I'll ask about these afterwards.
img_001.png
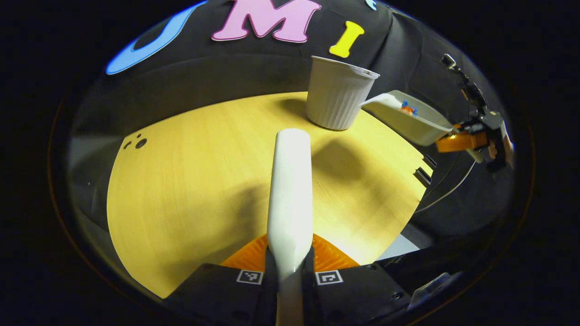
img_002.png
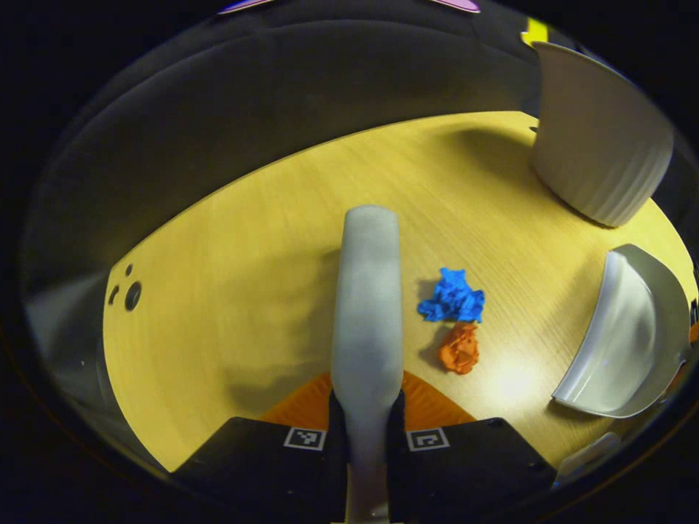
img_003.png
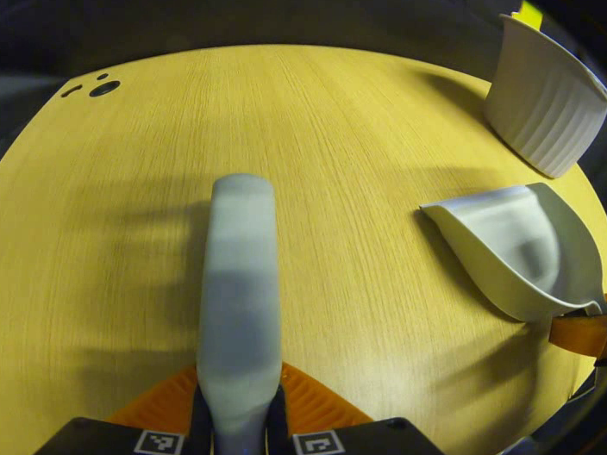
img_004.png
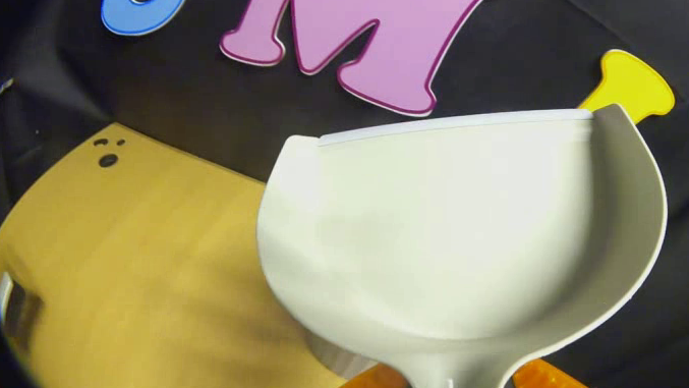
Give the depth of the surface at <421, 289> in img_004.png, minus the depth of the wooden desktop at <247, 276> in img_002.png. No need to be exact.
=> -3 inches
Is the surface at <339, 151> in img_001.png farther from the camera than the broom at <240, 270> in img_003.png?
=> yes
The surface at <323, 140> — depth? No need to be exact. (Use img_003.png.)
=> 10 inches
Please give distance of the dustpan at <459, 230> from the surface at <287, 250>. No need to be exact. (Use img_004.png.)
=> 3 inches
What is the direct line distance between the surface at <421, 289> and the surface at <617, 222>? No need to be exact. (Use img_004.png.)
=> 4 inches
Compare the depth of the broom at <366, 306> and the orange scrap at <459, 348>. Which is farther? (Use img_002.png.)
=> the orange scrap
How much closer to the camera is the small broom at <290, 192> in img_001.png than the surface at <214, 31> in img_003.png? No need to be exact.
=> 8 inches
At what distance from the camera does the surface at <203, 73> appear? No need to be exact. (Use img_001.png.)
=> 13 inches
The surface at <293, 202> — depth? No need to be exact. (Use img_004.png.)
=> 7 inches
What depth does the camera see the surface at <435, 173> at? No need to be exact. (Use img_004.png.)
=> 7 inches
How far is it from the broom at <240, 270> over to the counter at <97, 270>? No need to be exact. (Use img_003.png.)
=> 5 inches
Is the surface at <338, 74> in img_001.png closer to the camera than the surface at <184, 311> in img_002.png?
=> no
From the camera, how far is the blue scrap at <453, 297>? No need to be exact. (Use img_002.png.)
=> 6 inches
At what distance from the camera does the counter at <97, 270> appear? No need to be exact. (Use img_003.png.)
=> 6 inches
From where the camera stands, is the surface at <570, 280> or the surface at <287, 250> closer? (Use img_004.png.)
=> the surface at <570, 280>
